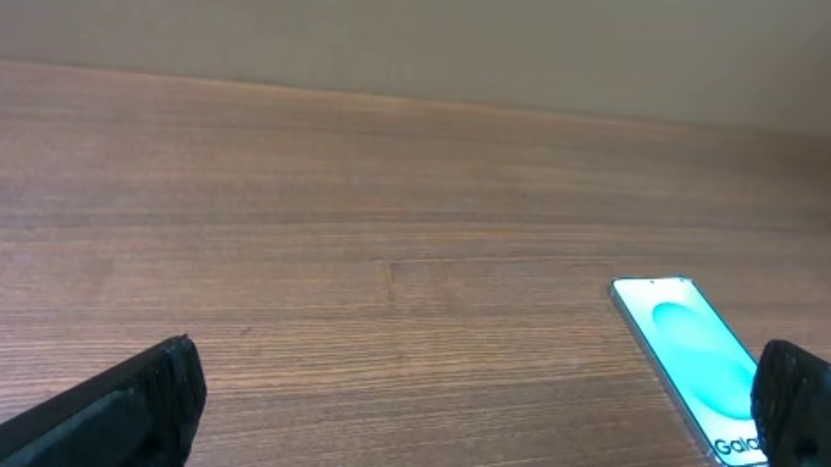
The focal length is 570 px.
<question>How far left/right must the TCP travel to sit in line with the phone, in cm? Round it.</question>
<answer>Estimate: 13 centimetres to the right.</answer>
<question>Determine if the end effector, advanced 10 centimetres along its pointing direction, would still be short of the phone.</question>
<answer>yes</answer>
